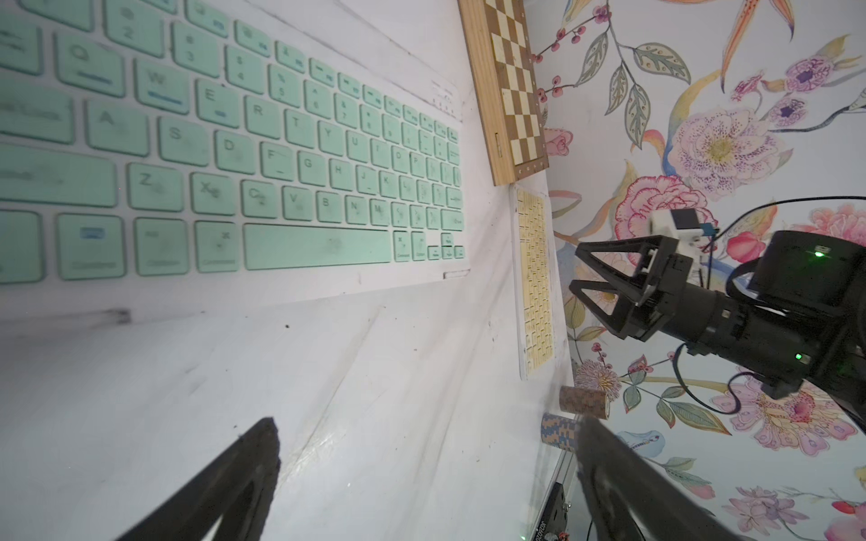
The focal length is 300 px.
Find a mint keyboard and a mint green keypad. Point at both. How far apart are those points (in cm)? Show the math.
Mint keyboard: at (194, 151), depth: about 11.1 cm
Mint green keypad: at (154, 185), depth: about 10.3 cm
Gap in the image plane: about 1.5 cm
Depth gap = 11.1 - 10.3 = 0.8 cm
Distance = sqrt(gap in the image plane^2 + depth gap^2) = sqrt(1.5^2 + 0.8^2) = 1.7 cm
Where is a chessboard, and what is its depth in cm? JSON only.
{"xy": [494, 19], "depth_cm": 32.1}
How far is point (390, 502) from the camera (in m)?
0.215
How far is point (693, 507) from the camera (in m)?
0.061
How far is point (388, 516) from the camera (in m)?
0.213
